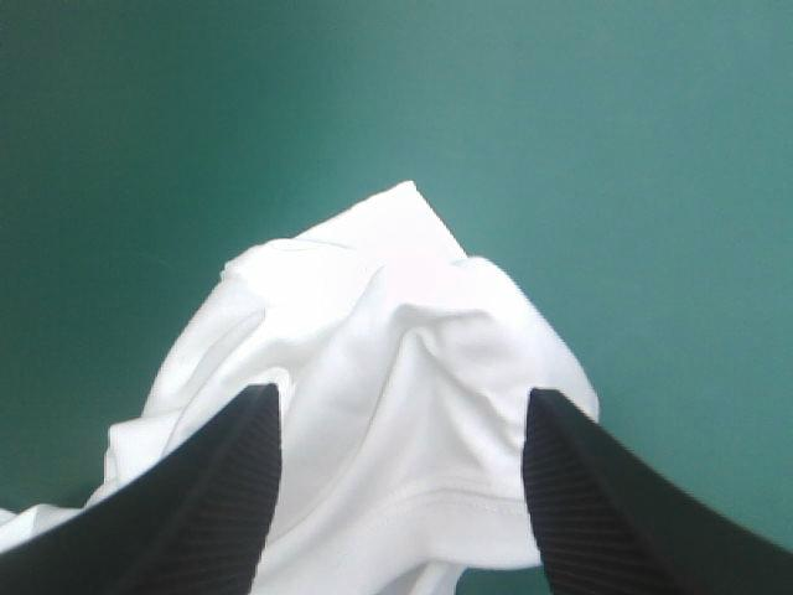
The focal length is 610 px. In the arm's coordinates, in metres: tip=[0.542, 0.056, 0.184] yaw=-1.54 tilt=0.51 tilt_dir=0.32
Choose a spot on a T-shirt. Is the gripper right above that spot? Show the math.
T-shirt: pixel (385, 334)
Where the gripper would land: (429, 403)
Gap right in the image ~ -0.011 m
Gap up in the image ~ 0.020 m
Image right, in the arm's axes = (cos(yaw), sin(yaw)) = (cos(-1.54), sin(-1.54)) = (0.031, -1.000)
Image up, in the arm's axes = (-sin(yaw), cos(yaw)) = (1.000, 0.031)
Move = gap right * image right + gap up * image up = -0.011 * (0.031, -1.000) + 0.020 * (1.000, 0.031) = (0.020, 0.012) m
New position = tip + move = (0.542, 0.056) + (0.020, 0.012) = (0.562, 0.068) m
Length of the move = sqrt(0.020**2 + 0.012**2) = 0.023 m
Lined up (within 0.02 m)? 0.023 >= 0.02, so no
